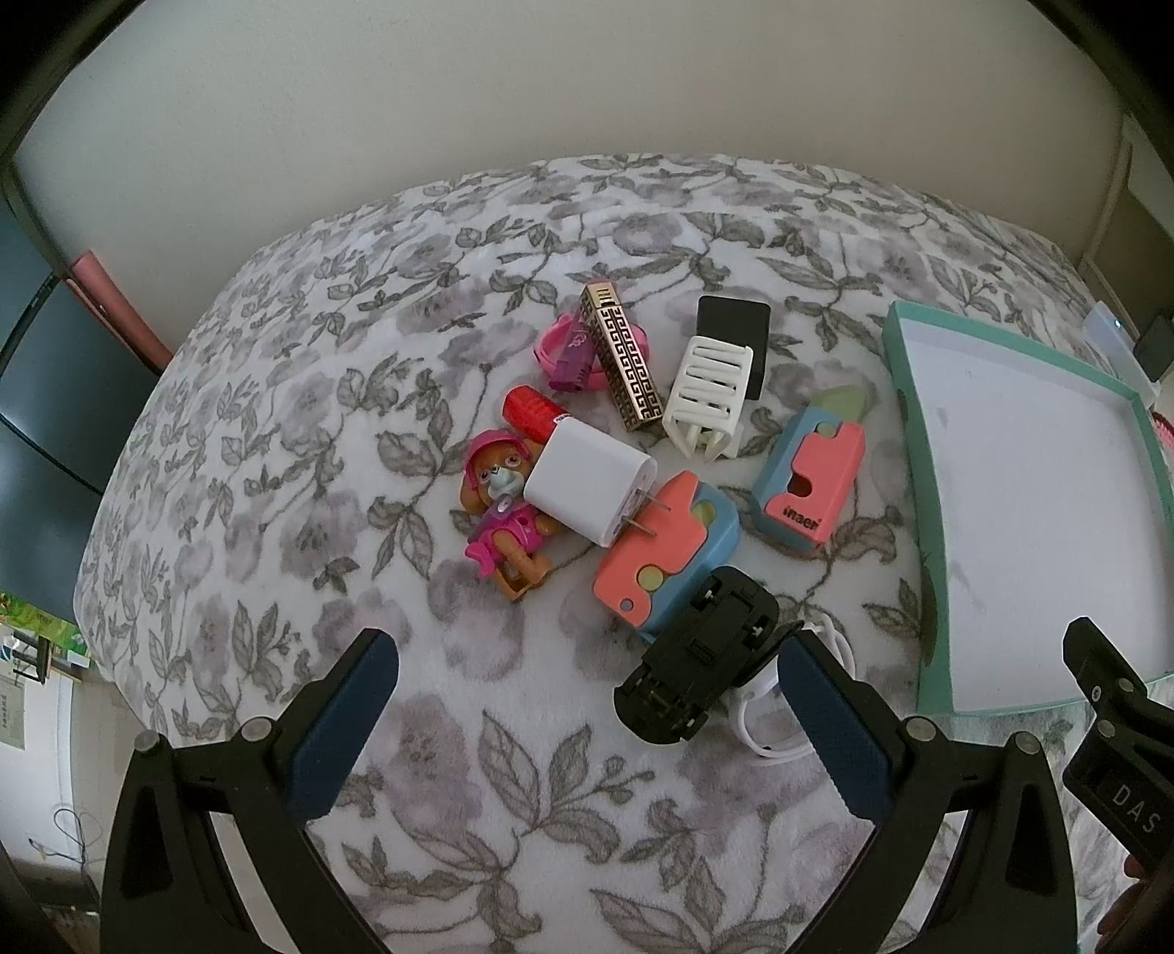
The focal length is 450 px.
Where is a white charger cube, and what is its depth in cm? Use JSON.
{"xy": [588, 478], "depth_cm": 17.9}
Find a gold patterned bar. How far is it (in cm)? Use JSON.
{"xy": [633, 392], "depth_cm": 21.3}
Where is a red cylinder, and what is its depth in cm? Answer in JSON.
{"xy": [527, 412], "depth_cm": 22.2}
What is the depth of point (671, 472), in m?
0.217
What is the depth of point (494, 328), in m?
0.287
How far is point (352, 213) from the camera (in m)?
0.480
